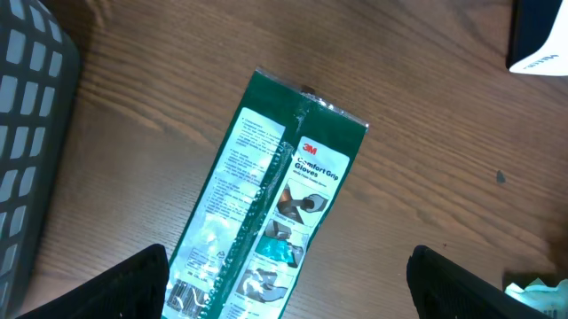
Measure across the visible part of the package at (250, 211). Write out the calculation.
Physical size: about 12.7 cm
Endpoints: (202, 190), (310, 239)
Size in the image = sqrt((310 - 202)^2 + (239 - 190)^2) = 119 px
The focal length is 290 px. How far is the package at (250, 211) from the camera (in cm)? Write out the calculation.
Distance from the camera = focal length * physical size / size in the image = 290 * 12.7 / 119 = 30.9 cm
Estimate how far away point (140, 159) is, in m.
0.309
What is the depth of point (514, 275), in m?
0.348
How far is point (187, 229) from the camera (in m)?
0.307
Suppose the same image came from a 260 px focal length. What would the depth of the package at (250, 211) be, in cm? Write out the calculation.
Distance from the camera = focal length * physical size / size in the image = 260 * 12.7 / 119 = 27.7 cm
